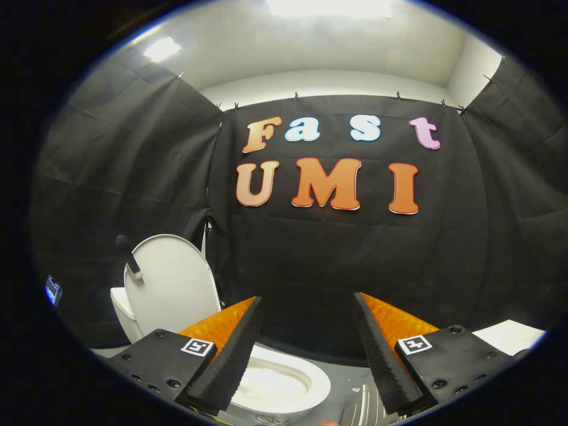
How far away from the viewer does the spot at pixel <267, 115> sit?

Around 140.5 centimetres.

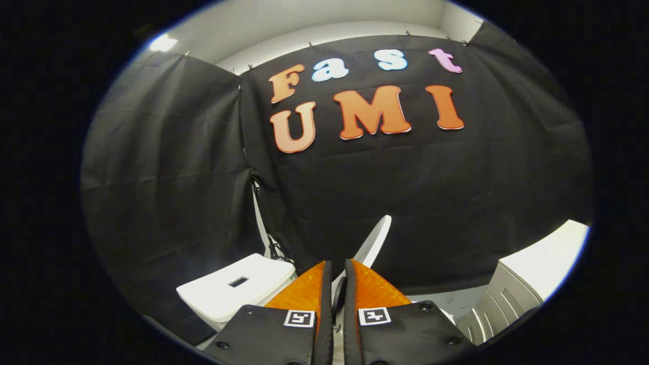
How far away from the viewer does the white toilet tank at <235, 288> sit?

Around 34.7 centimetres.

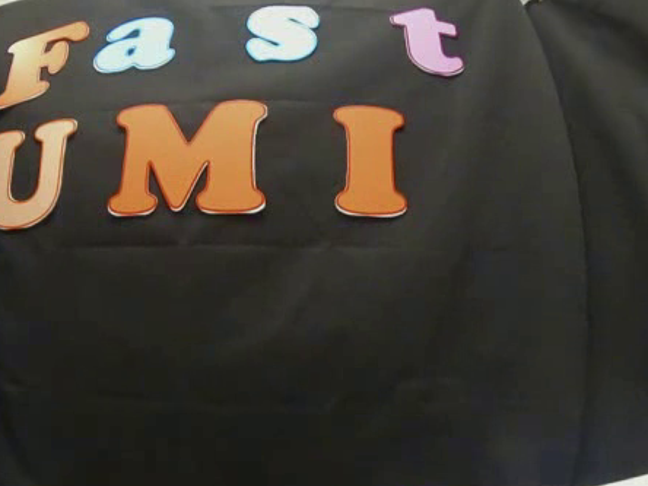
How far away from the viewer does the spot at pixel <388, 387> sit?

Around 107.6 centimetres.

